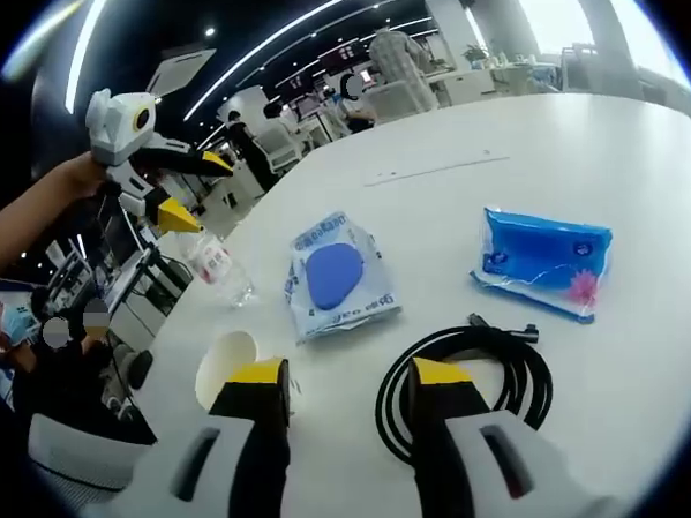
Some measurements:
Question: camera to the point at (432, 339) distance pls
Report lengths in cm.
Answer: 18.7

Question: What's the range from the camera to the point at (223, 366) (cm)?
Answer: 18.1

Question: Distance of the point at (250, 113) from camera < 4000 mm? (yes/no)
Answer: Yes

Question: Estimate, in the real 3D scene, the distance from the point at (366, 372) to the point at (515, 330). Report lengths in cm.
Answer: 13.7

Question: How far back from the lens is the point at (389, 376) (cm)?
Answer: 18.1

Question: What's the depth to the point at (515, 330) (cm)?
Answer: 16.6

